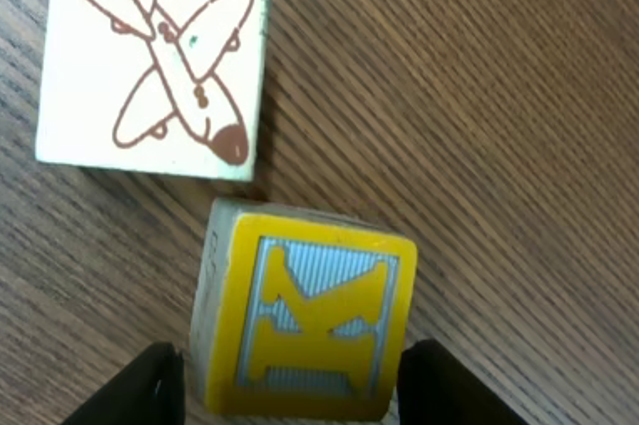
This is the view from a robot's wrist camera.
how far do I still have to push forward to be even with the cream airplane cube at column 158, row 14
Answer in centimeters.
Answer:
around 0.5 cm
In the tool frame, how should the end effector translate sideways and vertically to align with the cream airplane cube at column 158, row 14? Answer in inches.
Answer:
0.7 in left; 2.4 in up
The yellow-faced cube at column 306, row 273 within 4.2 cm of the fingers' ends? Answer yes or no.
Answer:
yes
